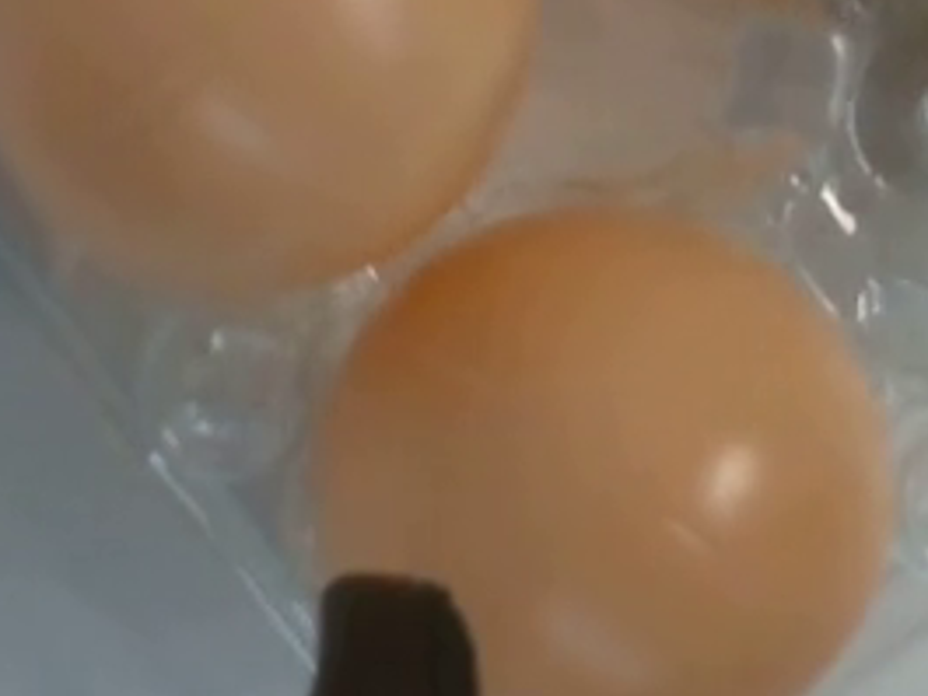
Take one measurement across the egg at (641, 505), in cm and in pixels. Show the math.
Physical size ≈ 4.2 cm
Endpoints: (413, 273), (815, 682)
Size in pixels = √((815 − 413)² + (682 − 273)²) = 573 px
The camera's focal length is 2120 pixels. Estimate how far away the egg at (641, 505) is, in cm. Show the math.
Distance from the camera = focal length × physical size ÷ size in pixels = 2120 × 4.2 ÷ 573 = 15.5 cm
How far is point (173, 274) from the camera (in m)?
0.158
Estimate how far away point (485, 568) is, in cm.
15.1
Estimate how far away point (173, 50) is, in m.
0.146
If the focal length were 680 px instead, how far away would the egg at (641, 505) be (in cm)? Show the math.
Distance from the camera = focal length × physical size ÷ size in pixels = 680 × 4.2 ÷ 573 = 5.0 cm
